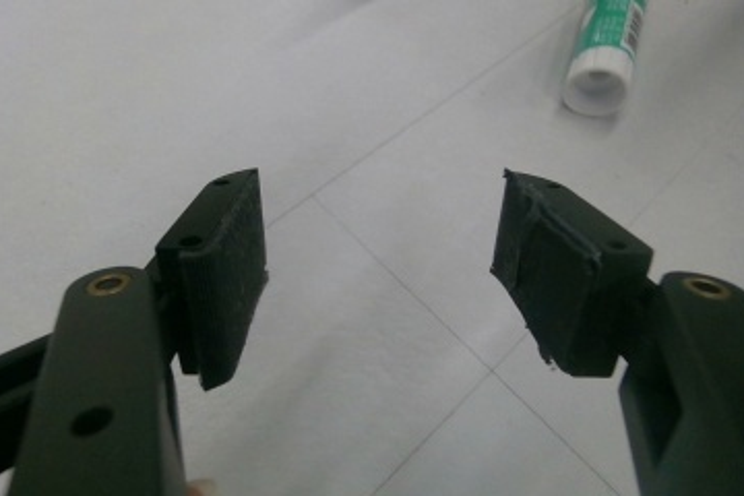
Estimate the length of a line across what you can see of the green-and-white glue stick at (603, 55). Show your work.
True size ≈ 2.3 cm
Opposite edges: (575, 50), (632, 61)
Size in pixels = √((632 - 575)² + (61 - 50)²) = 58 px
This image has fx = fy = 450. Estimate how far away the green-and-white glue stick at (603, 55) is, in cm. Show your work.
Depth = focal length · true size / size in pixels = 450 · 2.3 / 58 = 17.8 cm
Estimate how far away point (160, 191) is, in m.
0.180
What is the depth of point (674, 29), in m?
0.225
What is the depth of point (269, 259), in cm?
16.6
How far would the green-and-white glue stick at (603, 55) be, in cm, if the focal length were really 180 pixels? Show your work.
Depth = focal length · true size / size in pixels = 180 · 2.3 / 58 = 7.1 cm
